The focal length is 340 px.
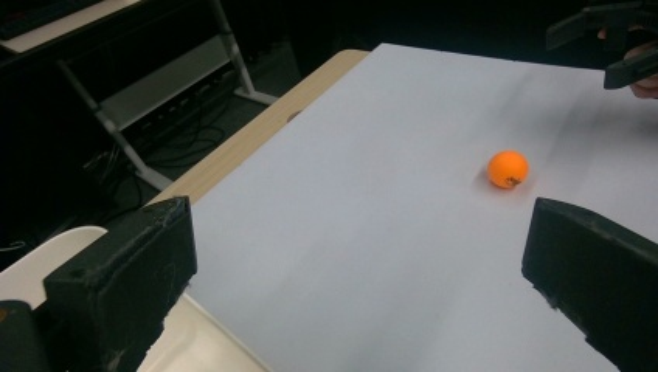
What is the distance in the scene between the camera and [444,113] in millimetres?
494

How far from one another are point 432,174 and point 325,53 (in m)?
1.226

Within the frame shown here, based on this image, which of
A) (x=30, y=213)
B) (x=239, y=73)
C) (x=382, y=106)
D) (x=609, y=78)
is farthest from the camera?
(x=239, y=73)

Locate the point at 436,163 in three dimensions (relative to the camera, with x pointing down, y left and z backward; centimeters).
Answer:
(-2.9, -13.7, -42.8)

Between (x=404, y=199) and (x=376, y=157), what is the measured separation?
84mm

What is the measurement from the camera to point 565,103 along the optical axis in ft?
1.514

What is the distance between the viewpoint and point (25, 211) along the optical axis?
1.266 metres

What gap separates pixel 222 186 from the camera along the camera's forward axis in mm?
468

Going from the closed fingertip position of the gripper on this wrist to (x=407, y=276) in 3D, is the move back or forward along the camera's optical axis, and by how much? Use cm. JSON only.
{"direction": "forward", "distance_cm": 21.6}

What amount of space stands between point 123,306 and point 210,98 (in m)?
2.230

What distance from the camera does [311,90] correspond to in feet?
2.144

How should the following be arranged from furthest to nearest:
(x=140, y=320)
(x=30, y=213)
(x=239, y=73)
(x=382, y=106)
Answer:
(x=239, y=73) > (x=30, y=213) > (x=382, y=106) > (x=140, y=320)

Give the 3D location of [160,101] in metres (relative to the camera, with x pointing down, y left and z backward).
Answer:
(-0.425, 0.845, -1.680)

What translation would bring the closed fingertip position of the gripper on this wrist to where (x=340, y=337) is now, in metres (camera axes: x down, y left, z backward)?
(0.128, -0.001, -0.187)

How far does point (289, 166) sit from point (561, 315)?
13.56 inches

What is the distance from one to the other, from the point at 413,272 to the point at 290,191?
0.188m

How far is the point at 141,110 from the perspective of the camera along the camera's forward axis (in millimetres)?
1633

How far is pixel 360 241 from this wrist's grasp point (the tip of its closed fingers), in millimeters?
261

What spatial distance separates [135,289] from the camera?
6.4cm

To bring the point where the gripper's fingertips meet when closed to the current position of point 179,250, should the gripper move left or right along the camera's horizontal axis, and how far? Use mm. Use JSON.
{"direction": "left", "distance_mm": 45}

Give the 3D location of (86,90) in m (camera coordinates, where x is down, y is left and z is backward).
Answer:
(-0.395, 1.002, -1.377)

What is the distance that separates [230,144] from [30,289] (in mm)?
369

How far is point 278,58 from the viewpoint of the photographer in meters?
2.327

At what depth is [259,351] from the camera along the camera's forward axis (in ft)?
1.003

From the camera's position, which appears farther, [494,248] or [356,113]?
[356,113]

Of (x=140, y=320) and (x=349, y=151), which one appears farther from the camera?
(x=349, y=151)

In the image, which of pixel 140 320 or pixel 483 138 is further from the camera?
pixel 483 138
